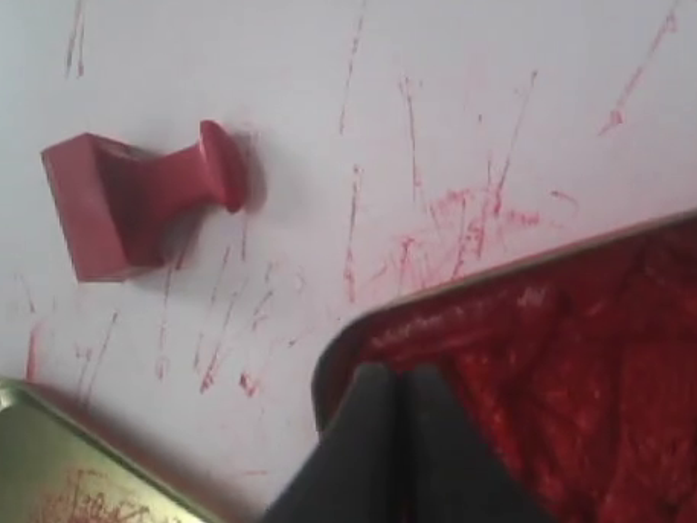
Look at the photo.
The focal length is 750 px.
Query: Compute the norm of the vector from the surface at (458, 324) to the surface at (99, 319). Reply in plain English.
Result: About 11.8 cm apart.
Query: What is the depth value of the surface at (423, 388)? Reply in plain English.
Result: The depth is 10.8 cm.
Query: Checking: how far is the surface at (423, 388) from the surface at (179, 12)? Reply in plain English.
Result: Around 16.1 cm, point to point.
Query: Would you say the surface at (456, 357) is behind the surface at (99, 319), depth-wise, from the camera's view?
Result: no
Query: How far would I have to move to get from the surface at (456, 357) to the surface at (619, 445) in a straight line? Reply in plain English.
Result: roughly 4.4 cm
